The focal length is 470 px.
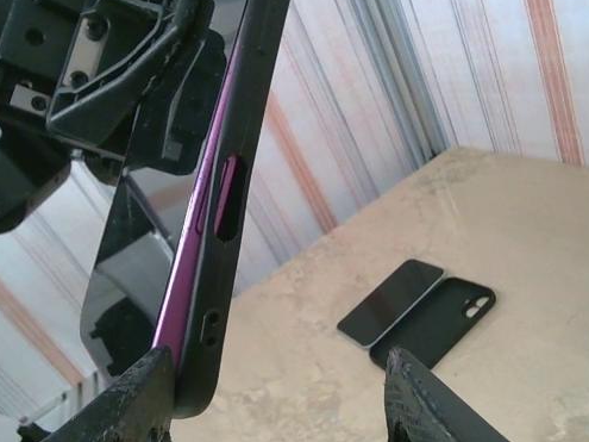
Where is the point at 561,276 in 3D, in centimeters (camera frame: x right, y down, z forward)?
(29.2, 6.1, 52.3)

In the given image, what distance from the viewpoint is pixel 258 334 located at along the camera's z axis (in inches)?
26.78

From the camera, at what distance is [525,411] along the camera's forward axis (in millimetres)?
416

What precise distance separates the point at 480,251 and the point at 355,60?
0.42m

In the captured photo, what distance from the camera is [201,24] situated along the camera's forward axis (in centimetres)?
15.4

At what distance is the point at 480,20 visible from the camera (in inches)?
26.57

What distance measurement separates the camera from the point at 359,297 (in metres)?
0.65

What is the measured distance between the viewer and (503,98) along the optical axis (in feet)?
2.37

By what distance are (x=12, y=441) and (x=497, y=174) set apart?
0.72 metres

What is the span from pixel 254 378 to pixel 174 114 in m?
0.51

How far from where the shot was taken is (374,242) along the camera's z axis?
0.74m

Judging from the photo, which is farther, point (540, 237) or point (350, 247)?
point (350, 247)

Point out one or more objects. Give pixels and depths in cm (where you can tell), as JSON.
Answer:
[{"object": "dark phone case", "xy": [262, 49]}, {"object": "empty case", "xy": [444, 325], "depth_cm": 53.0}, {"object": "handset", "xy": [392, 303], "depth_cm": 59.5}]

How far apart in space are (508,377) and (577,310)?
0.339 feet

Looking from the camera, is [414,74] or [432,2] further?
[414,74]

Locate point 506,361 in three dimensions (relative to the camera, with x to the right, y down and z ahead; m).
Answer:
(0.206, 0.137, 0.465)

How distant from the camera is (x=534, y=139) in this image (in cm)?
71.9

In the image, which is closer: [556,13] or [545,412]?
[545,412]
